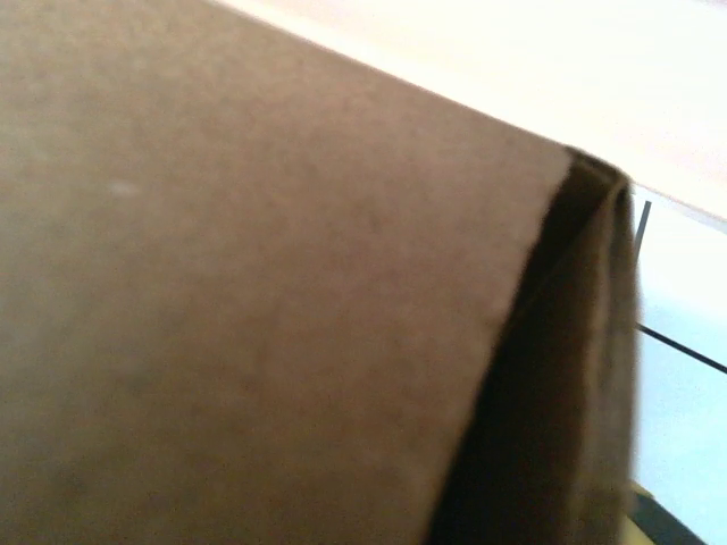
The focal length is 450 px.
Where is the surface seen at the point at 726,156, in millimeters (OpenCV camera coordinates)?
(218, -73, 267)

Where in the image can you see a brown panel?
[249,284]

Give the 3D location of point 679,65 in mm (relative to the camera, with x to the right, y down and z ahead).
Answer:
(179, -120, 251)

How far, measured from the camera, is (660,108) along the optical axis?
0.268 metres

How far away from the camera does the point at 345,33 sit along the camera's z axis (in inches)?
13.29

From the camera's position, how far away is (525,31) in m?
0.279

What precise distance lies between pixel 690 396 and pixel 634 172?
0.510 ft

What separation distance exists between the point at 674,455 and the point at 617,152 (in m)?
0.194

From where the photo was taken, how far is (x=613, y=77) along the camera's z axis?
0.887ft

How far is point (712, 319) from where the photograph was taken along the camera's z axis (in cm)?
22.7

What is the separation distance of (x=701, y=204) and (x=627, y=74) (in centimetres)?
9.4

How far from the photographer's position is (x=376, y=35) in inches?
12.92

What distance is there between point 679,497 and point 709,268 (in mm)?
135

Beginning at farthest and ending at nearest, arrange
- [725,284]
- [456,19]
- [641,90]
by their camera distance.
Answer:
[456,19] > [641,90] > [725,284]

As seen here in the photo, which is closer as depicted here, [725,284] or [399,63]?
[725,284]

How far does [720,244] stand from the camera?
10.22 inches

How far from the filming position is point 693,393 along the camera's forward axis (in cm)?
20.1

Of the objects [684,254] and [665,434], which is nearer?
[665,434]
